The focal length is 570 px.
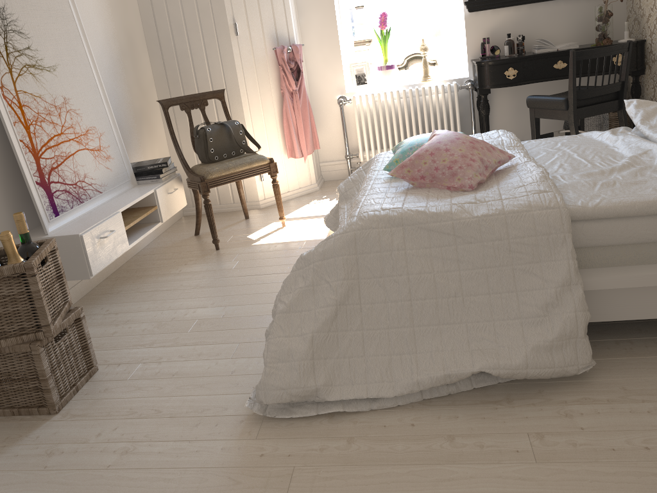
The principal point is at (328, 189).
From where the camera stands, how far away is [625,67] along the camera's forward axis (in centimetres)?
339

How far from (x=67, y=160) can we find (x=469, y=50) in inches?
115

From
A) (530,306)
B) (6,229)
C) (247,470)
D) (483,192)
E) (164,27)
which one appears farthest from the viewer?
(164,27)

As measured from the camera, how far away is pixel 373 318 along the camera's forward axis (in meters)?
1.81

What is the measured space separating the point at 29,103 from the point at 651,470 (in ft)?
8.71

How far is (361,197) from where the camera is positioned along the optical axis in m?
2.18

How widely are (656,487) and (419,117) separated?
3231mm

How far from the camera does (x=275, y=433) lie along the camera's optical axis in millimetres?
1666

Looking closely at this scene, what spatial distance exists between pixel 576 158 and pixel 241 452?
172cm

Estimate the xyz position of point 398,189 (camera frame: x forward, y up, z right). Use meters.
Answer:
(2.20, 0.00, 0.27)

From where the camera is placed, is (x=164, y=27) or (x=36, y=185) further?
(x=164, y=27)

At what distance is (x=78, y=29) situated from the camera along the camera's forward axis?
3048mm

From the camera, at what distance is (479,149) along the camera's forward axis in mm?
2139

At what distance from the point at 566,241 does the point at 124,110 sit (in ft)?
9.16

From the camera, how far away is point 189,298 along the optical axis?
271 centimetres

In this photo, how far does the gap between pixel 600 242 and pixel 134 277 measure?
2.35 meters

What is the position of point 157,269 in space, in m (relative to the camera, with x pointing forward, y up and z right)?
(3.17, -0.45, -0.96)

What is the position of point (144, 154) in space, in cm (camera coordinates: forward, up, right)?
(375, 23, -122)

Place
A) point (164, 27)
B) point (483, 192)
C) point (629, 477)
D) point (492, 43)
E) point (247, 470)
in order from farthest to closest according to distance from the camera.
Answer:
point (492, 43)
point (164, 27)
point (483, 192)
point (247, 470)
point (629, 477)

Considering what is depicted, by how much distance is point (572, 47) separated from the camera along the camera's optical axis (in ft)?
12.8

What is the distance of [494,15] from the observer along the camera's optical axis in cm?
417

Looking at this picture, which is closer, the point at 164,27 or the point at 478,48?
the point at 164,27
